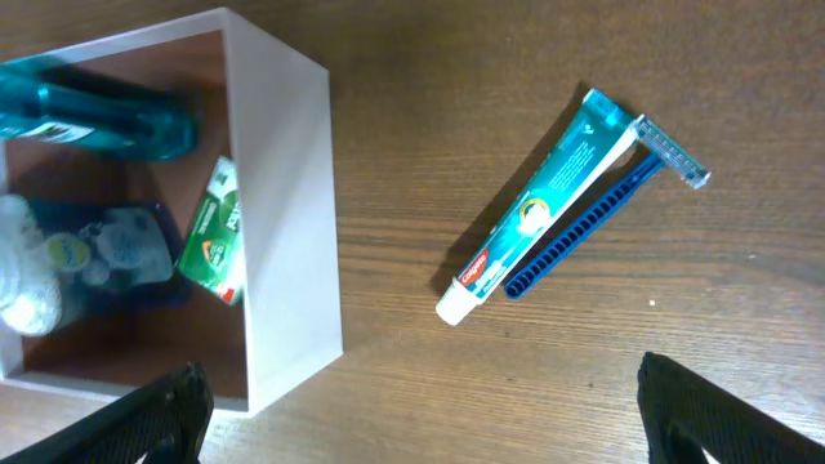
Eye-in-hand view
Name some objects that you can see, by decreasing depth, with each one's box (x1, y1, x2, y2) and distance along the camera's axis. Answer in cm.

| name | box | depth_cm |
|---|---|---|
| green soap package | [177, 156, 245, 304] | 27.7 |
| toothpaste tube | [436, 89, 638, 325] | 21.7 |
| teal bottle | [0, 67, 197, 161] | 21.5 |
| white box | [0, 9, 343, 416] | 20.9 |

